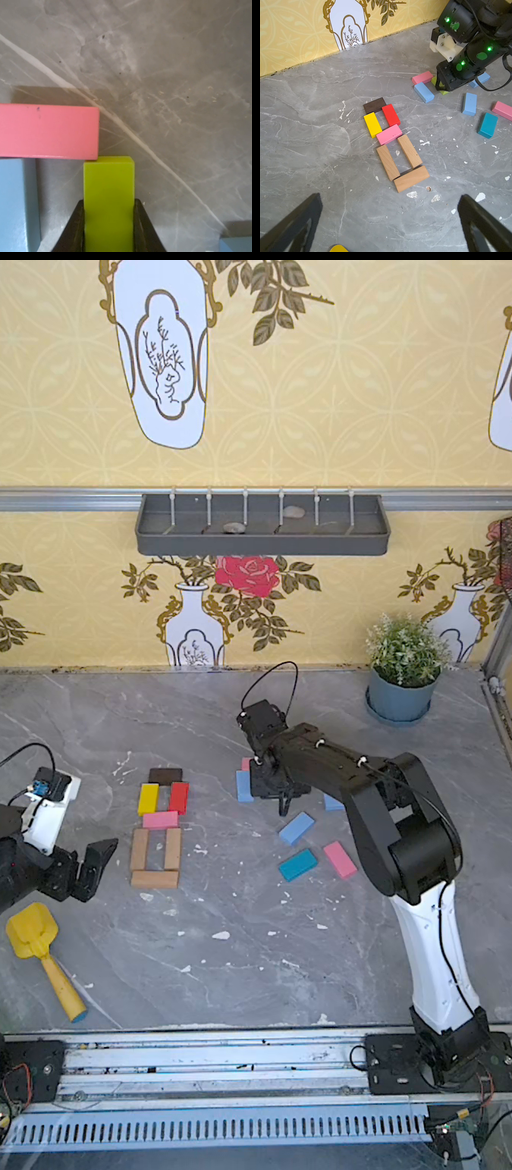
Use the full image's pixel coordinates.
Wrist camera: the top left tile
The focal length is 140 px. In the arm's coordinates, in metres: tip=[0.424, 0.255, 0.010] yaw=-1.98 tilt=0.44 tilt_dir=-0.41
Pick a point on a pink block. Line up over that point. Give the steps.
Pink block: at (45, 130)
Going straight down, the gripper lands at: (106, 207)
Error right in the picture ≈ -0.035 m
Error up in the picture ≈ 0.049 m
Picture right, in the arm's axes = (cos(yaw), sin(yaw)) = (cos(-1.98), sin(-1.98)) = (-0.398, -0.917)
Picture up, in the arm's axes = (-sin(yaw), cos(yaw)) = (0.917, -0.398)
Move = error right × picture right + error up × picture up = -0.035 × (-0.398, -0.917) + 0.049 × (0.917, -0.398) = (0.059, 0.013) m
Goal = tip + move = (0.424, 0.255) + (0.059, 0.013) = (0.483, 0.268) m
Length of the move = √(0.059² + 0.013²) = 0.060 m
Lined up to begin with (within 0.02 m)? 0.060 ≥ 0.02, so no
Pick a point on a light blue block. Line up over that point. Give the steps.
Light blue block: at (5, 203)
Going straight down, the gripper lands at: (106, 207)
Error right in the picture ≈ -0.060 m
Error up in the picture ≈ 0.009 m
Picture right, in the arm's axes = (cos(yaw), sin(yaw)) = (cos(-1.98), sin(-1.98)) = (-0.398, -0.917)
Picture up, in the arm's axes = (-sin(yaw), cos(yaw)) = (0.917, -0.398)
Move = error right × picture right + error up × picture up = -0.060 × (-0.398, -0.917) + 0.009 × (0.917, -0.398) = (0.032, 0.051) m
Goal = tip + move = (0.424, 0.255) + (0.032, 0.051) = (0.456, 0.306) m
Length of the move = √(0.032² + 0.051²) = 0.060 m
Lined up to begin with (within 0.02 m)? 0.060 ≥ 0.02, so no
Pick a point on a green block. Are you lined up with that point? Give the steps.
Green block: at (108, 181)
Going straight down, the gripper lands at: (106, 207)
Error right in the picture ≈ 0.000 m
Error up in the picture ≈ 0.023 m
Picture right, in the arm's axes = (cos(yaw), sin(yaw)) = (cos(-1.98), sin(-1.98)) = (-0.398, -0.917)
Picture up, in the arm's axes = (-sin(yaw), cos(yaw)) = (0.917, -0.398)
Move = error right × picture right + error up × picture up = 0.000 × (-0.398, -0.917) + 0.023 × (0.917, -0.398) = (0.021, -0.009) m
Goal = tip + move = (0.424, 0.255) + (0.021, -0.009) = (0.445, 0.246) m
Length of the move = √(0.021² + (-0.009)²) = 0.023 m
Lined up (within 0.02 m)? 0.023 ≥ 0.02, so no
